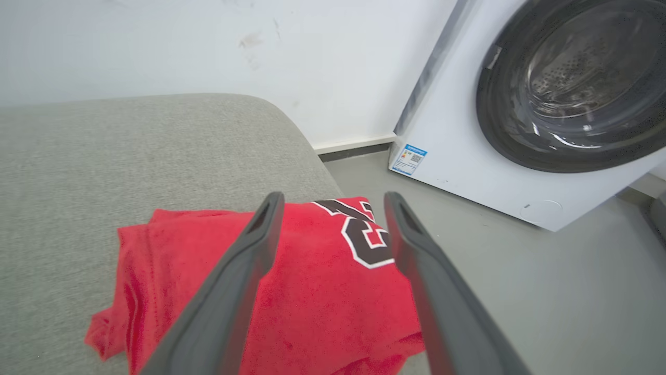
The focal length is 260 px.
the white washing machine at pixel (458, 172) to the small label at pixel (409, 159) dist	187 mm
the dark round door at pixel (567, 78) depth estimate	596 mm
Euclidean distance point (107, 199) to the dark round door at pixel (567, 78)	894 mm
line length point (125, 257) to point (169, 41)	404 mm
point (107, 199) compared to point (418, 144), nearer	point (107, 199)
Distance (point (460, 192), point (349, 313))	967 mm
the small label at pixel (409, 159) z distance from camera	928 mm
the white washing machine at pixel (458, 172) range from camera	933 mm
